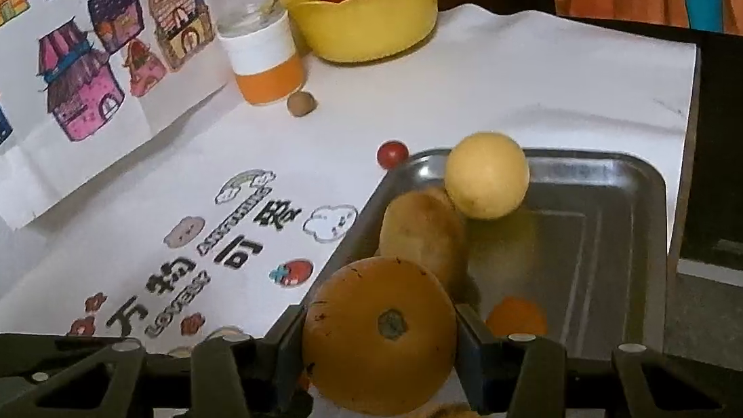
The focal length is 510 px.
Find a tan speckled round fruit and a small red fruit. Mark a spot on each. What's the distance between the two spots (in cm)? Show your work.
Tan speckled round fruit: at (488, 176), depth ≈ 30.6 cm
Small red fruit: at (390, 154), depth ≈ 40.6 cm
Gap across the image ≈ 6.1 cm
Depth gap = 40.6 - 30.6 = 10.0 cm
Distance = √(gap across the image² + depth gap²) = √(6.1² + 10.0²) = 11.7 cm
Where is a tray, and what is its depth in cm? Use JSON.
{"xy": [582, 249], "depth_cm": 29.4}
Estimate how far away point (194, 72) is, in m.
0.532
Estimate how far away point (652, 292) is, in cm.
23.7
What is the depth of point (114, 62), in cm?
44.1
